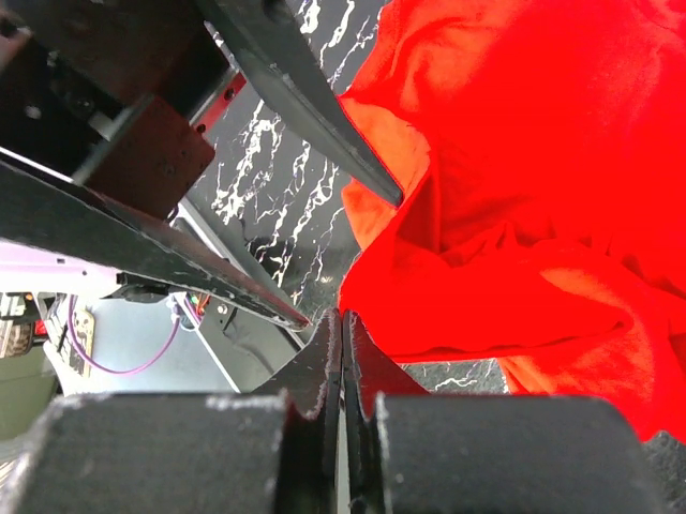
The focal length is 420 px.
Relative to the camera, pixel (271,149) sits at a depth of 55 centimetres.
Relative to the camera, pixel (509,374) sits at a depth of 34 centimetres.
Relative to the camera, pixel (668,292) sits at a depth of 29 centimetres.
Relative to the camera, pixel (325,341) sits at a depth of 11 centimetres.
